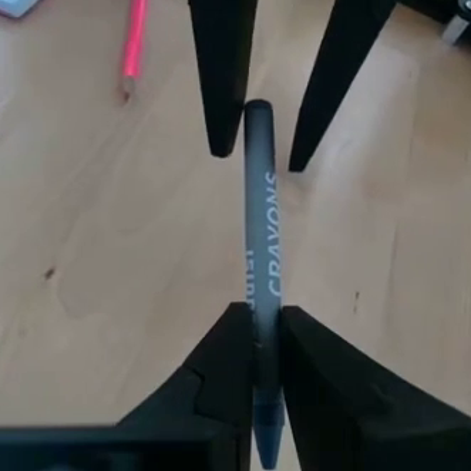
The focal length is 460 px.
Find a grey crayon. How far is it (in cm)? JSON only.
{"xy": [261, 238], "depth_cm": 10.5}
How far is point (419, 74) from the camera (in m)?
0.306
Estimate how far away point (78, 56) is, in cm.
24.5
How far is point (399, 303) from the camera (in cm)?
21.8
